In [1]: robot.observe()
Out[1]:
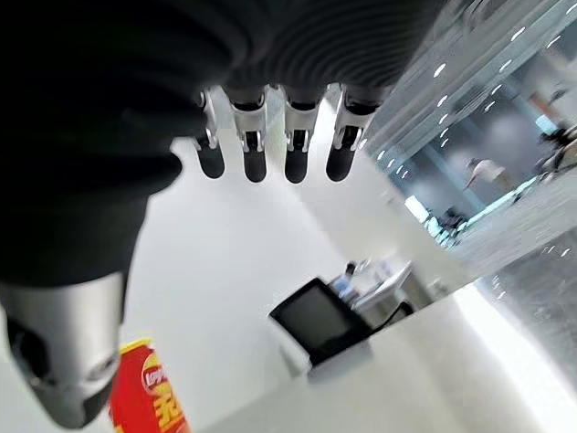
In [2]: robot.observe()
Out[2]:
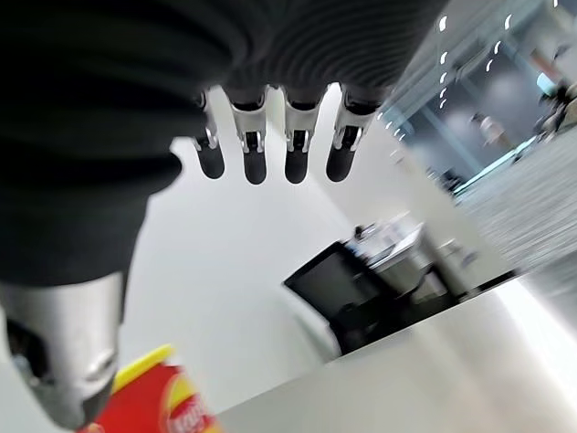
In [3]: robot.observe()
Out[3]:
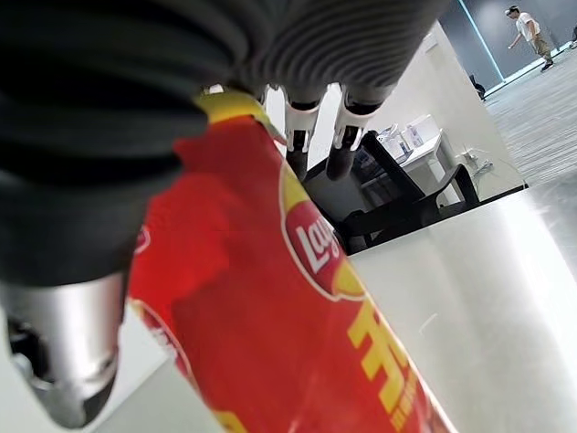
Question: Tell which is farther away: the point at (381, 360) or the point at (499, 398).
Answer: That would be the point at (499, 398).

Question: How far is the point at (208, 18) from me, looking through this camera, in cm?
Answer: I'd say 4.8 cm.

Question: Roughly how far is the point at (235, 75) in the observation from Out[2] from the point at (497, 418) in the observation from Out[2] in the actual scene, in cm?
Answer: roughly 32.1 cm

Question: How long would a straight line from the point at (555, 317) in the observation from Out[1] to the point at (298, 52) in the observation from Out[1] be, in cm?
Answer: Estimated: 36.5 cm.

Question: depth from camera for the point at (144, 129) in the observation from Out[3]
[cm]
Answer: The depth is 4.8 cm.

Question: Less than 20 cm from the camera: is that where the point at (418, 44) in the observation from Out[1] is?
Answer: Yes.

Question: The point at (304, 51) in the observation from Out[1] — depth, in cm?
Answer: The camera is 7.3 cm from the point at (304, 51) in the observation from Out[1].

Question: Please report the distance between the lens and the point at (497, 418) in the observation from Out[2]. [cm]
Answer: The depth is 23.9 cm.

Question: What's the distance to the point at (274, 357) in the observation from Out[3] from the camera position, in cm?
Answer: Maybe 7.6 cm.

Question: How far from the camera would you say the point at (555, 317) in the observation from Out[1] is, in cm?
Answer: The camera is 29.0 cm from the point at (555, 317) in the observation from Out[1].

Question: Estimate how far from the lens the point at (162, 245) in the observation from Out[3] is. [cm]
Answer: Estimated at 7.5 cm.

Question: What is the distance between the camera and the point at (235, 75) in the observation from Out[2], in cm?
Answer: Maybe 8.5 cm.

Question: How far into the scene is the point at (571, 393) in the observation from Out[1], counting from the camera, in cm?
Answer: It's roughly 20.5 cm from the lens.

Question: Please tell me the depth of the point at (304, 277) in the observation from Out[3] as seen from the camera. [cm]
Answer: 8.1 cm from the camera.

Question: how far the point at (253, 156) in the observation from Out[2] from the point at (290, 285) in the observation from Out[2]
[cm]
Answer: Roughly 109.9 cm in a straight line.

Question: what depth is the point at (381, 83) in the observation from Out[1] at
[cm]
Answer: That's 9.0 cm.

